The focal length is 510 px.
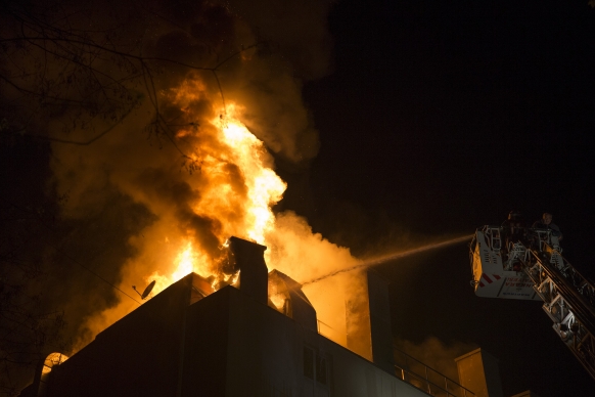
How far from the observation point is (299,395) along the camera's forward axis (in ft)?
49.6

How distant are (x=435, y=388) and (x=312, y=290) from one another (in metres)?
9.55

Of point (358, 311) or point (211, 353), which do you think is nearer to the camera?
point (211, 353)

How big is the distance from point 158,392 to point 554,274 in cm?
1172

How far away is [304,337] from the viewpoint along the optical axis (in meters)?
16.5

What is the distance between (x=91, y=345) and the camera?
60.5ft

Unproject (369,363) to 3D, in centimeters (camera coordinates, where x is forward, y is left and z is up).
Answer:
(1839, -261, -600)

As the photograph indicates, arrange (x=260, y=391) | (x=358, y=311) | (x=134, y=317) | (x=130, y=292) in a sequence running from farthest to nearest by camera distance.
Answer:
1. (x=130, y=292)
2. (x=358, y=311)
3. (x=134, y=317)
4. (x=260, y=391)

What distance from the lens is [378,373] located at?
60.7 feet

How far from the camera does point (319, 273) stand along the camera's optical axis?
83.6ft

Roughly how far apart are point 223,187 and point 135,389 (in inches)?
370

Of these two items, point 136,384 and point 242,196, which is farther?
point 242,196

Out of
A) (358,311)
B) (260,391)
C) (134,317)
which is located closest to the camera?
(260,391)

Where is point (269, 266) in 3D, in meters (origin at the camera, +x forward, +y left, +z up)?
(25.36, 1.42, -3.43)

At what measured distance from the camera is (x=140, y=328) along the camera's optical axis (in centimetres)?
1673

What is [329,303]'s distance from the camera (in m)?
24.2

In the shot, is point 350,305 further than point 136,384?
Yes

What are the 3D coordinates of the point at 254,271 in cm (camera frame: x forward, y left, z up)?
(1670, 144, -243)

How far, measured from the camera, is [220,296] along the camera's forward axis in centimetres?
1454

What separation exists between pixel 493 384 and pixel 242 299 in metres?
14.6

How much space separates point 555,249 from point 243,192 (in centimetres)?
1260

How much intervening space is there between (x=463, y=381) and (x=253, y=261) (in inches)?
526

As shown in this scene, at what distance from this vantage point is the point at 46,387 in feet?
64.7
